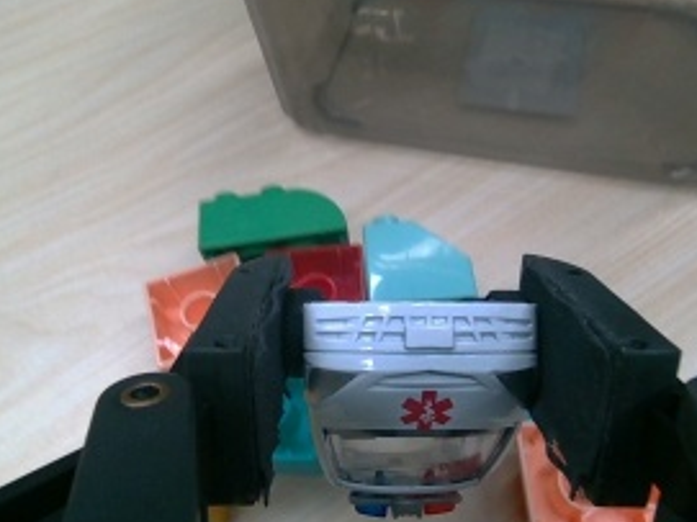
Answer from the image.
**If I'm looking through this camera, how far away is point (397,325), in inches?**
Roughly 3.5 in from the viewpoint.

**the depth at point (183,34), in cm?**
Point (183,34) sits about 29.0 cm away.

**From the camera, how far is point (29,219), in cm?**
Looks like 23.0 cm.

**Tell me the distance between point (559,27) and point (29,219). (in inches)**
Roughly 9.9 in in a straight line.

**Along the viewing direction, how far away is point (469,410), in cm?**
Somewhere near 9.2 cm.

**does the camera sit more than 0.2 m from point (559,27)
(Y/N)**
Y

